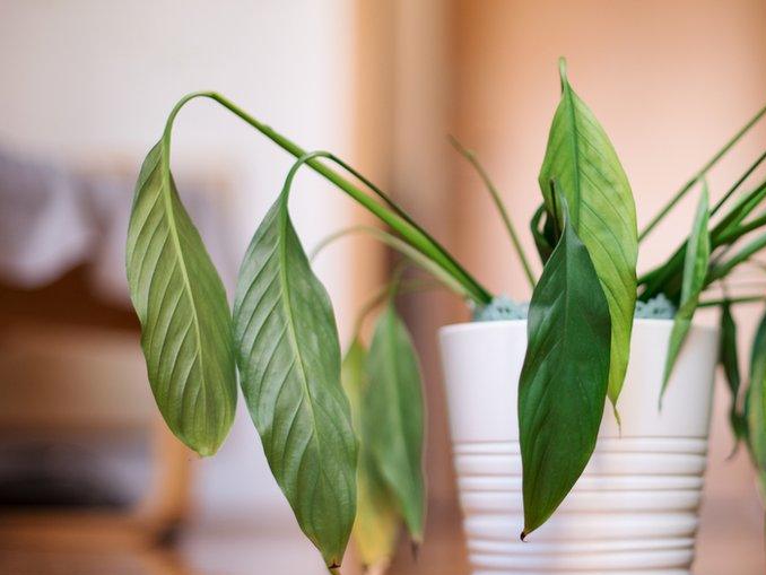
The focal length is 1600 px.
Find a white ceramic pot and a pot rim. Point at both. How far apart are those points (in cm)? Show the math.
White ceramic pot: pixel (611, 491), depth ≈ 73.0 cm
Pot rim: pixel (521, 321), depth ≈ 73.5 cm
Gap across the image ≈ 8.8 cm
Depth gap = 73.5 - 73.0 = 0.5 cm
Straight-line distance = √(gap across the image² + depth gap²) = √(8.8² + 0.5²) = 8.8 cm
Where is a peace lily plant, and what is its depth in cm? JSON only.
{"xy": [581, 323], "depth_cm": 65.1}
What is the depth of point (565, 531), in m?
0.727
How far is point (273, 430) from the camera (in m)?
0.682
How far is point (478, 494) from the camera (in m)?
0.755
